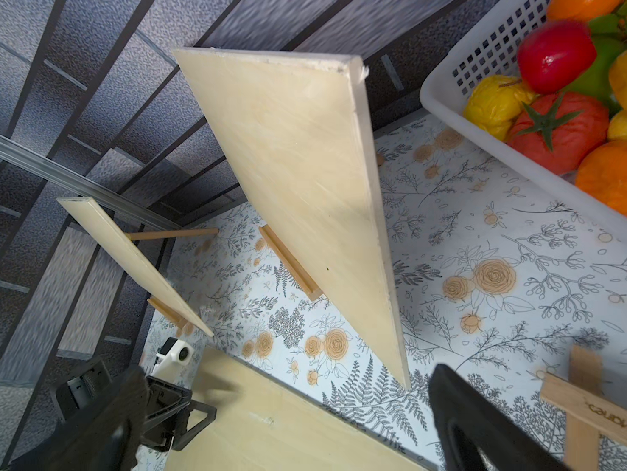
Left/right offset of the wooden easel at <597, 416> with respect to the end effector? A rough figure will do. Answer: Right 24 cm.
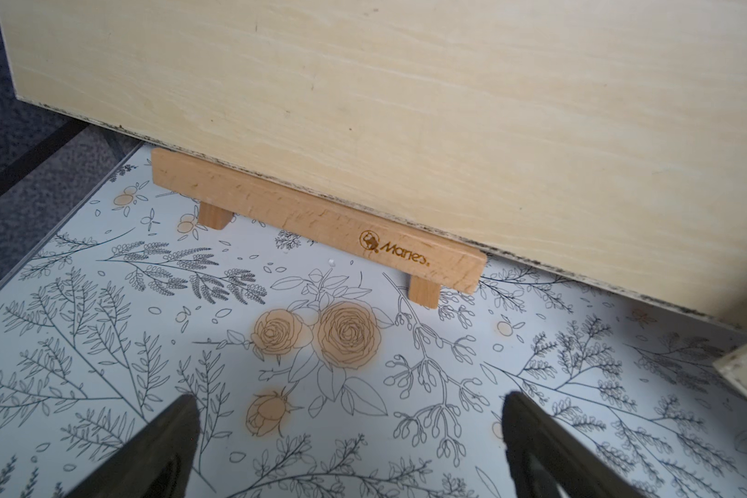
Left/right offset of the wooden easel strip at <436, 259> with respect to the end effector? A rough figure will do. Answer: Right 4 cm.
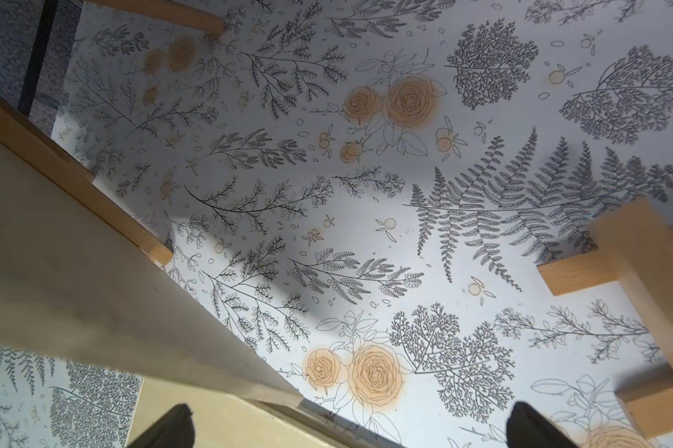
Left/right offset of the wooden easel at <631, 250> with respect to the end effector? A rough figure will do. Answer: Right 13 cm.
